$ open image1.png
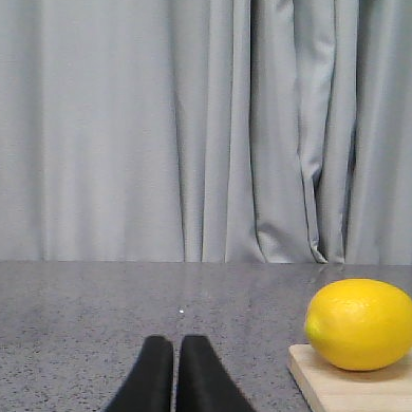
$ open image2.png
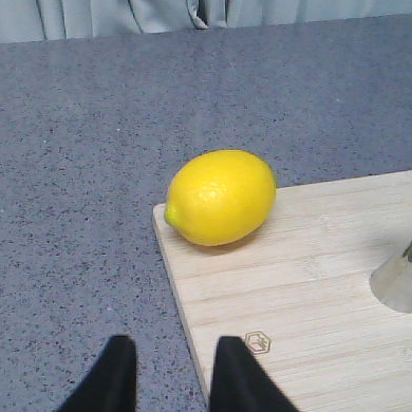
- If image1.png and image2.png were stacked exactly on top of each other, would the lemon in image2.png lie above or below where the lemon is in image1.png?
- above
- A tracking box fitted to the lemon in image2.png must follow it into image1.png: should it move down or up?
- down
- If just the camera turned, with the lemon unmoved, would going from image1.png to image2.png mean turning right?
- yes
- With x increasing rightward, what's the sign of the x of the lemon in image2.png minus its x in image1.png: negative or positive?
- negative
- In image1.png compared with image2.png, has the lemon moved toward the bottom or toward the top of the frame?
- toward the bottom
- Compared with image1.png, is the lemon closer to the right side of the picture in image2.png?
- no
